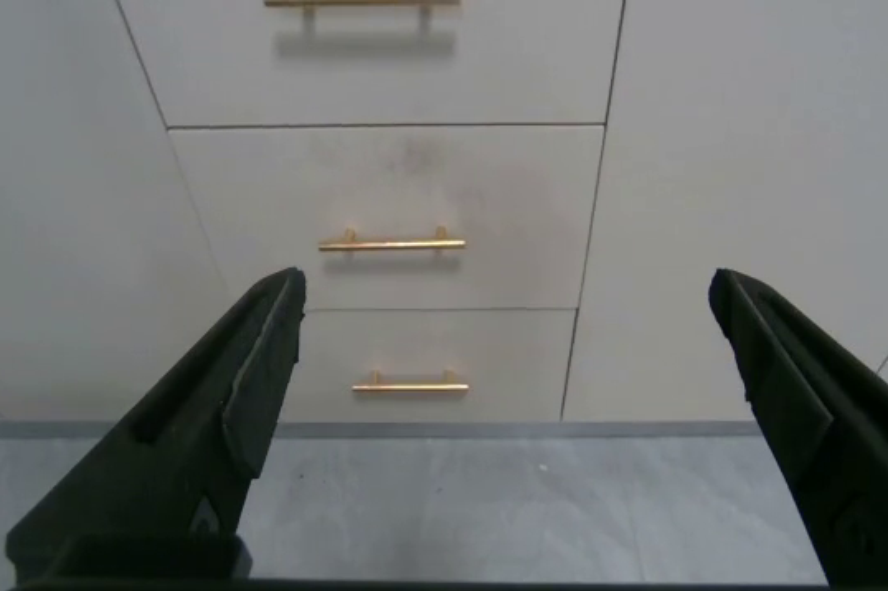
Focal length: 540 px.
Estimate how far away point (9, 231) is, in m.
0.589
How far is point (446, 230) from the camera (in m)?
0.575
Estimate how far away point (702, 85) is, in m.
0.469
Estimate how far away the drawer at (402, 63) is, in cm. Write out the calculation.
Real span ~ 39.9 cm
Opposite edges: (144, 63), (611, 63)
Span in the image = 611 - 144 = 467 px
Distance = focal length * real span / span in the image = 540 * 39.9 / 467 = 46.1 cm
